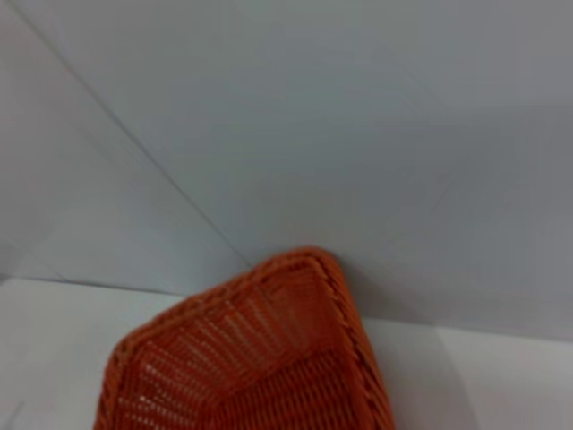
Q: What's the straight distance from point (307,277) over to point (303,361)? (in inches) No need to be exact. Say it as you would aloud.
A: four inches
Q: What is the distance between the camera and the basket seen at (260,350)? (in inches) No need to be exact. Say it as you would aloud.
A: twenty inches
Q: What is the Euclidean distance between point (208,387) and point (234,397)? (in inches) No need to be exact. Say it as you would aloud.
A: one inch
Q: Distance between the basket seen at (260,350) and point (200,367) please
(in inches) No need to be exact. Say it as you would aloud.
A: two inches
Q: Let me know the depth of point (234,397). (in inches) No need to be exact. Say it as you would aloud.
A: twenty inches
